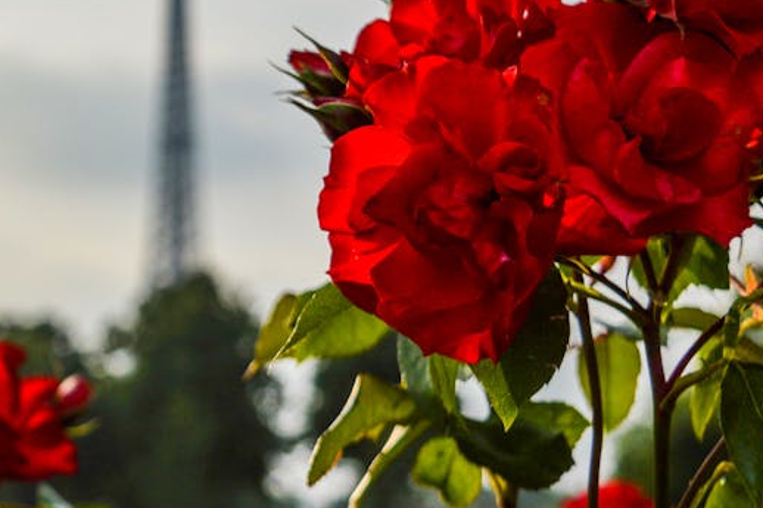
| depth at the flower cluster at (614, 108) | 23.6in |
| the point at (566, 96) depth from viewpoint | 23.2in |
| farther from lens, the thorny stem at (594, 448) or the red rose at (447, 205) | The thorny stem |
| the green leaf at (760, 463) range from camera | 24.5in |
| range to the point at (414, 280) | 23.1in |
| camera range to the point at (455, 6) | 25.7in |
| distance from camera to the point at (704, 117) | 23.1in |
| Distance (the green leaf at (760, 463), the red rose at (447, 205)) | 4.7in |
